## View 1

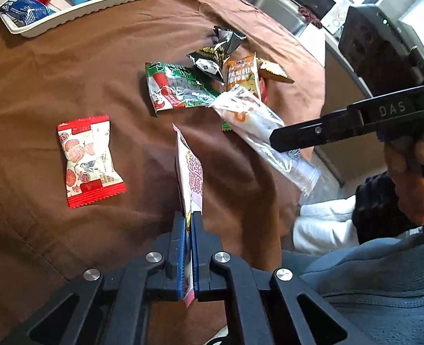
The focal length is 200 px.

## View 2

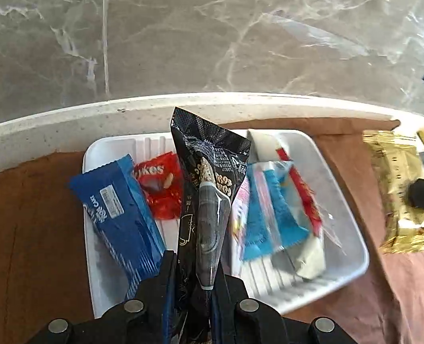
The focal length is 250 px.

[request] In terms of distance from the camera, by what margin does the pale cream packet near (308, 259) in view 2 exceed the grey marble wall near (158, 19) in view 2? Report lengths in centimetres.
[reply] 3.2 cm
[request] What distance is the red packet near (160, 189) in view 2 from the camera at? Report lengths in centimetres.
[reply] 19.7 cm
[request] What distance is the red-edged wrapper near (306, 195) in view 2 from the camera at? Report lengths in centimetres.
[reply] 24.3 cm
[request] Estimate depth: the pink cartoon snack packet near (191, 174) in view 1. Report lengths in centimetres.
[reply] 12.9 cm
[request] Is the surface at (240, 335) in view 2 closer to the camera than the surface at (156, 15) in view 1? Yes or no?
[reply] Yes
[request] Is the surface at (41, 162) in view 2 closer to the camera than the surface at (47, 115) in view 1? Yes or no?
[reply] No
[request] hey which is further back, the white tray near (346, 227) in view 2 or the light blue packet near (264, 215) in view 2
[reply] The white tray
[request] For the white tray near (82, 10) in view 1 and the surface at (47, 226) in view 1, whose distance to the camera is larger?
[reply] The white tray near (82, 10) in view 1
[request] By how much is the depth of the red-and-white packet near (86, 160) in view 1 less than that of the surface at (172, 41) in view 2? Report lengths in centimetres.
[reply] 7.5 cm
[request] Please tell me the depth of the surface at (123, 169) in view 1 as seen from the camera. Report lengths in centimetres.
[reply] 14.4 cm
